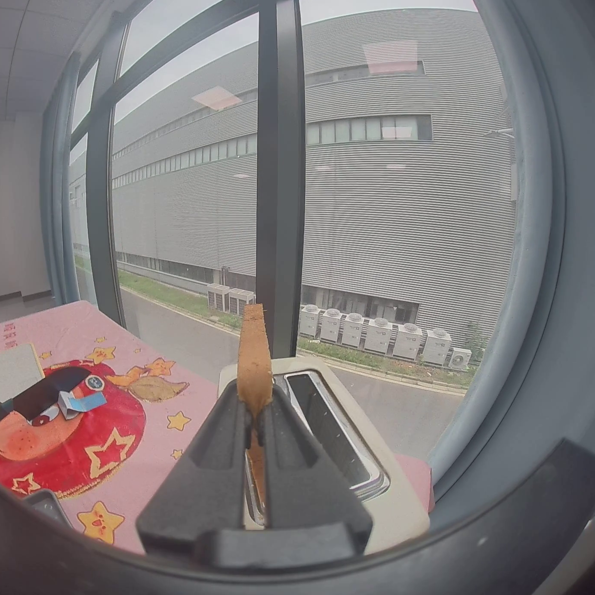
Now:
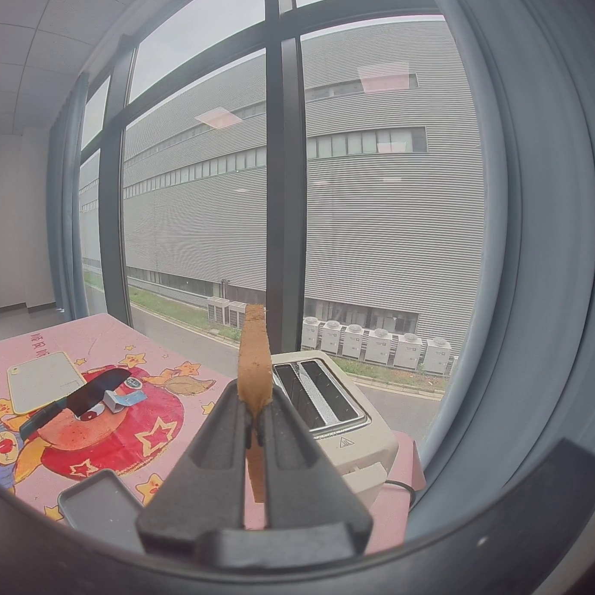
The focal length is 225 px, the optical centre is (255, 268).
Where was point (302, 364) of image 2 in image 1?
[292, 379]
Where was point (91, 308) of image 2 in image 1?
[83, 296]
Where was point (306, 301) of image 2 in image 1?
[305, 289]
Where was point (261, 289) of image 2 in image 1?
[252, 276]
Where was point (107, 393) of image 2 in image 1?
[61, 395]
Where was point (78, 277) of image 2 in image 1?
[69, 264]
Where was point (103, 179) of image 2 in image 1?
[91, 162]
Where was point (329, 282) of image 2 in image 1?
[329, 271]
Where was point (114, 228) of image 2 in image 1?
[102, 211]
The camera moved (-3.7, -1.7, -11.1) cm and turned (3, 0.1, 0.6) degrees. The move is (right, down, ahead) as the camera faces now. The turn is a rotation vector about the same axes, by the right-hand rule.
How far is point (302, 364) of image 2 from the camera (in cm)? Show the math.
Same point in image 1: (292, 379)
Lens distortion: too large to triangulate
Depth by eye ~ 33.8 cm
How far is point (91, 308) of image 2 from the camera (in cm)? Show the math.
Same point in image 1: (83, 296)
Lens distortion: too large to triangulate
Depth by eye ~ 213.0 cm
